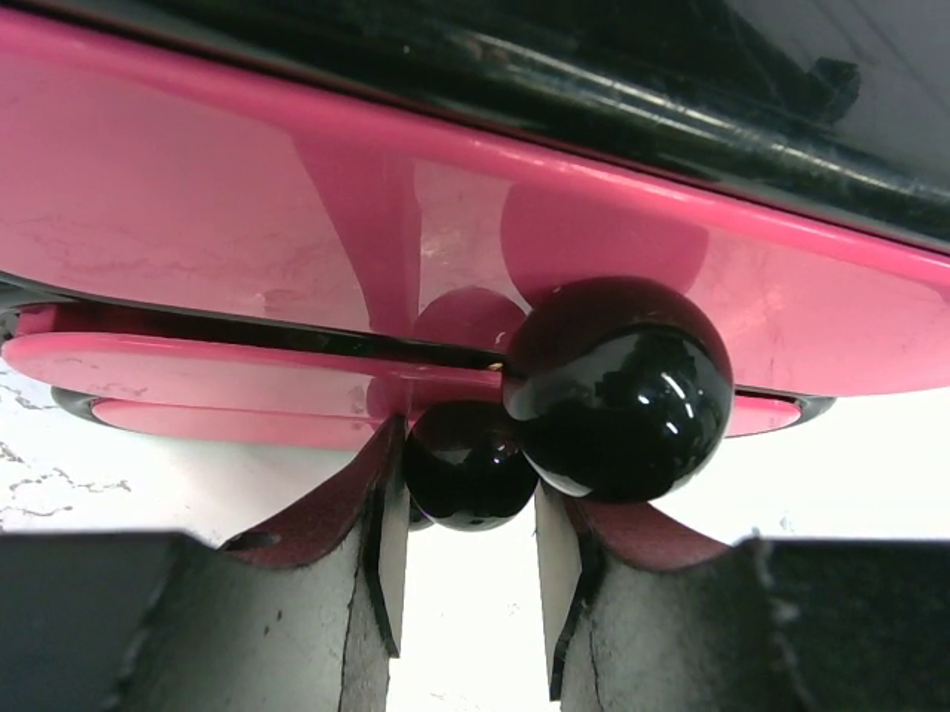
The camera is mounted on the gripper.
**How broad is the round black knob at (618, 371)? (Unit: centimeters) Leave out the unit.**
3.0

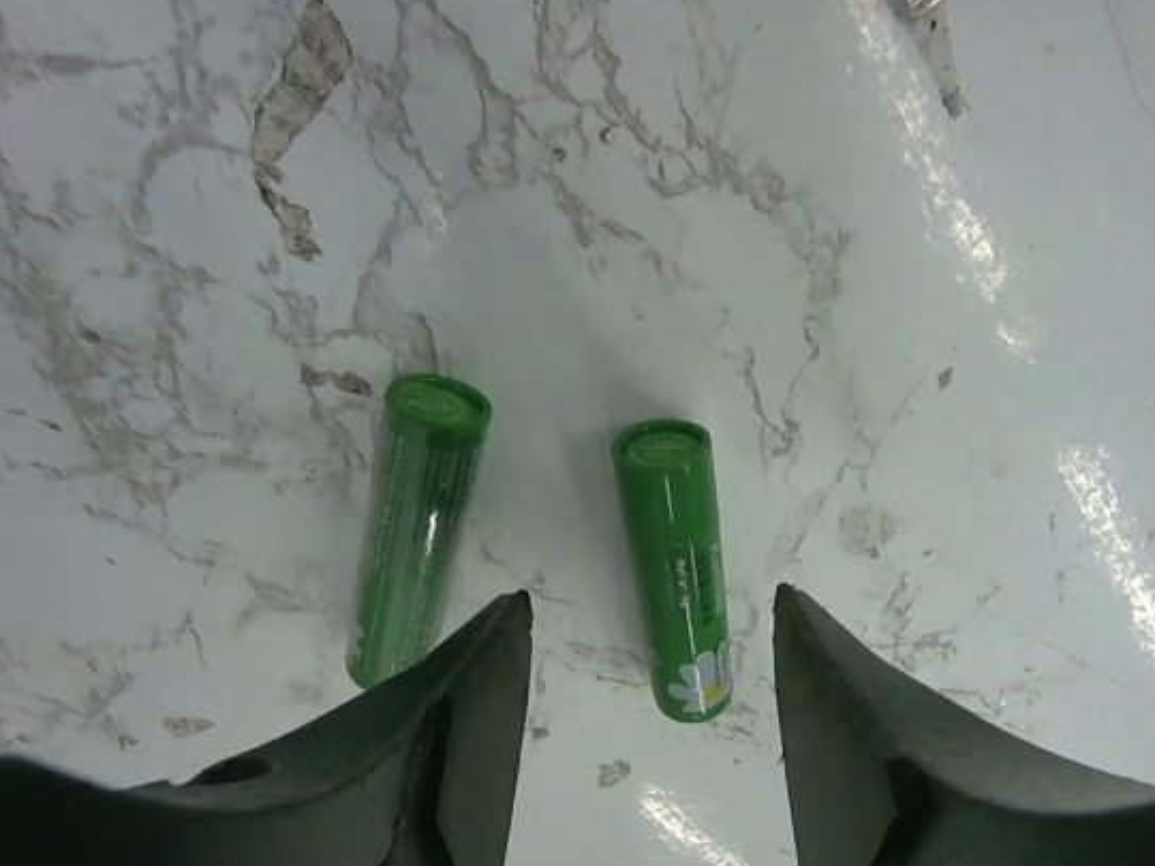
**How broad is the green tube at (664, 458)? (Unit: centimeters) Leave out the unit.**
1.7

